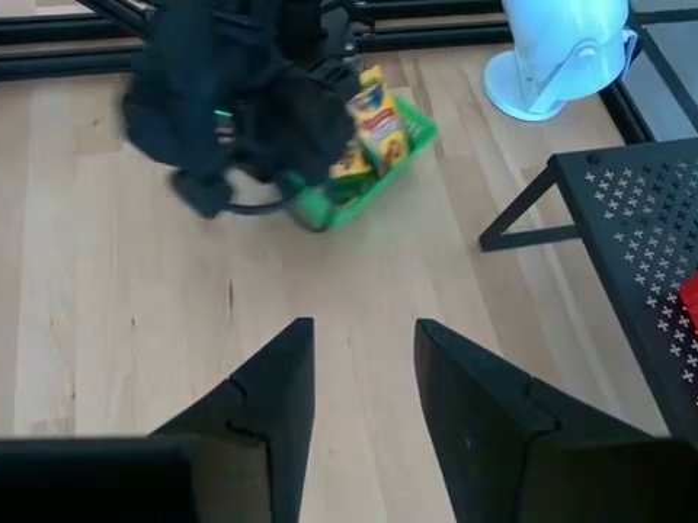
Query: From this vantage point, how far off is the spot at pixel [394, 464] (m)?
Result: 0.392
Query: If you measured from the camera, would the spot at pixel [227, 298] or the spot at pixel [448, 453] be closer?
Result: spot at pixel [448, 453]
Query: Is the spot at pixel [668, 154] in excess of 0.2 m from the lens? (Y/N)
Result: Y
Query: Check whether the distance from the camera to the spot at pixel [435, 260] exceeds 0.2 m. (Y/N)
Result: Y
